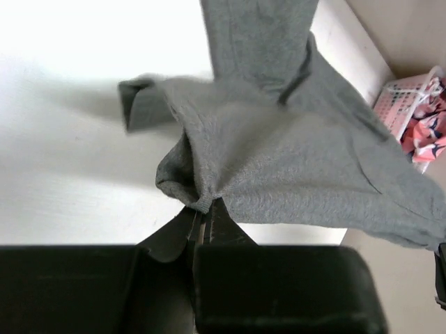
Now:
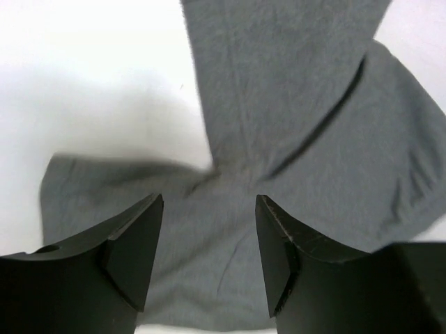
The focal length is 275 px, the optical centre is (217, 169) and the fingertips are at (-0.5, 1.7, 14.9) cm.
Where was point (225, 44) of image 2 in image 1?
[228, 27]
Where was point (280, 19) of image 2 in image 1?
[261, 9]
